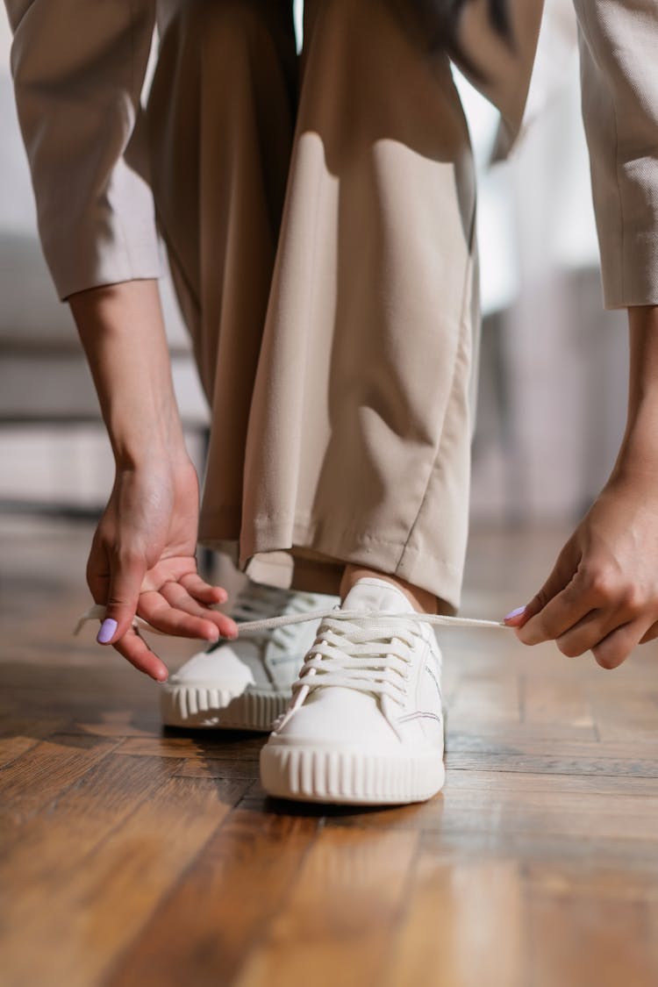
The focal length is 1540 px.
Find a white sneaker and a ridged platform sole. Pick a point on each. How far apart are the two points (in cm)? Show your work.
White sneaker: at (363, 709), depth ≈ 87.7 cm
Ridged platform sole: at (349, 776), depth ≈ 85.0 cm
Offset in the image plane ≈ 3.4 cm
Depth offset = 87.7 − 85.0 = 2.7 cm
Straight-line distance = √(offset in the image plane² + depth offset²) = √(3.4² + 2.7²) = 4.3 cm
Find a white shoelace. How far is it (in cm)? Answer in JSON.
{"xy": [310, 616], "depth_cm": 96.1}
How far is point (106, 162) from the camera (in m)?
0.993
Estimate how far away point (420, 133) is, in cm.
98.7
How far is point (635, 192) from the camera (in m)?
0.911
